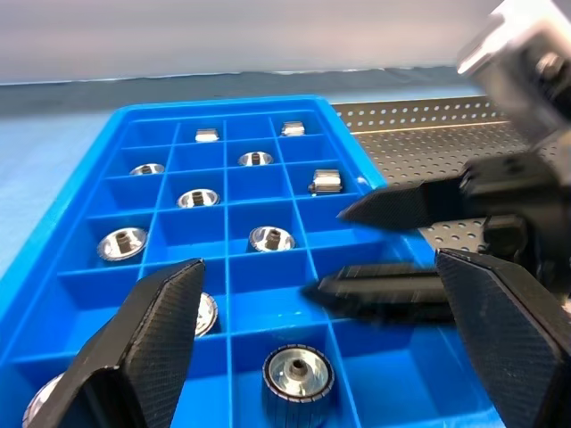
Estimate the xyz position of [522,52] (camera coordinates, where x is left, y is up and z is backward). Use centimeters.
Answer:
(-7.7, 5.3, -11.3)

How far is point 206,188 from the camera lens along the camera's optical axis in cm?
29.2

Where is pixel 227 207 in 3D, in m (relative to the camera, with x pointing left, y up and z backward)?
(0.041, 0.006, -0.253)

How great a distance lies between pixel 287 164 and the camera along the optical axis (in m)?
0.30

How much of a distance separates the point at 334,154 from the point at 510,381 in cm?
26.1

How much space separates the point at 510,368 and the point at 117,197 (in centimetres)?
28.7

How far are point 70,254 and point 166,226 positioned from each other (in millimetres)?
62

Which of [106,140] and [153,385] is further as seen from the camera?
[106,140]

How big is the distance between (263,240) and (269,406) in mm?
104

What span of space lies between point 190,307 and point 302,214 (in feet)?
0.59

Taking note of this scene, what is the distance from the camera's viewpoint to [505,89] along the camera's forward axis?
0.404 ft

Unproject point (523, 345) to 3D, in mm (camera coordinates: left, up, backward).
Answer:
(-45, -25, -66)

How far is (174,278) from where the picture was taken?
82mm

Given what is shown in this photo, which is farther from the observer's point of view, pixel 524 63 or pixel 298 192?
pixel 298 192

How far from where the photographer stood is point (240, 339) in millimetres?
173

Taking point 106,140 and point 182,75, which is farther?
point 182,75

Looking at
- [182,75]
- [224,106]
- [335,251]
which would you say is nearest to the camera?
[335,251]

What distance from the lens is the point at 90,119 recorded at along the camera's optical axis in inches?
19.00

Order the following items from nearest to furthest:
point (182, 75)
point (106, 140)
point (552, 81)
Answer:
point (552, 81) → point (106, 140) → point (182, 75)

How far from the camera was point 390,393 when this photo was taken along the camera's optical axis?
18.0 centimetres

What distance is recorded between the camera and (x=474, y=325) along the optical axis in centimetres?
8.4

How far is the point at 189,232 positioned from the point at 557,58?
22.4cm

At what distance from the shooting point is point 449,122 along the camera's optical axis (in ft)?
1.58
